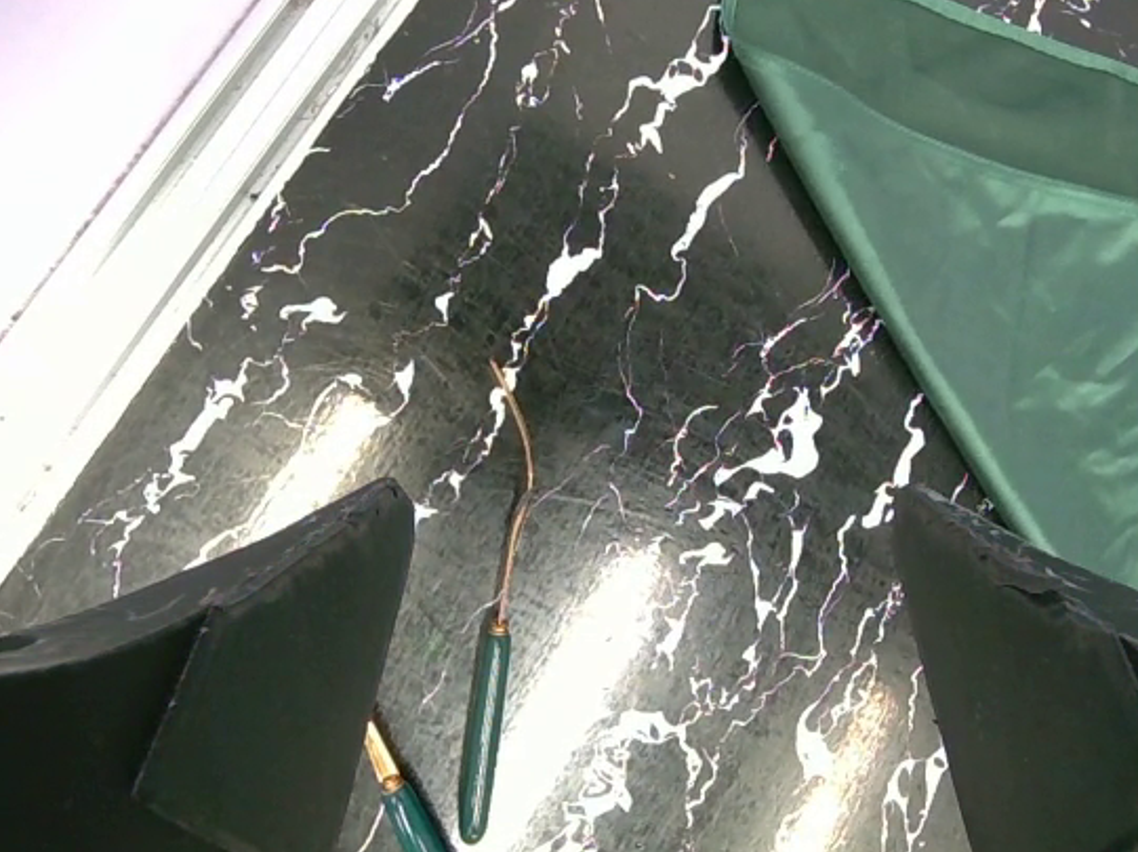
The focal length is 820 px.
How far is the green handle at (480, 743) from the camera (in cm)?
32.9
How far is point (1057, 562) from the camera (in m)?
0.11
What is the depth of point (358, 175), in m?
0.33
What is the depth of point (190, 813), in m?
0.08
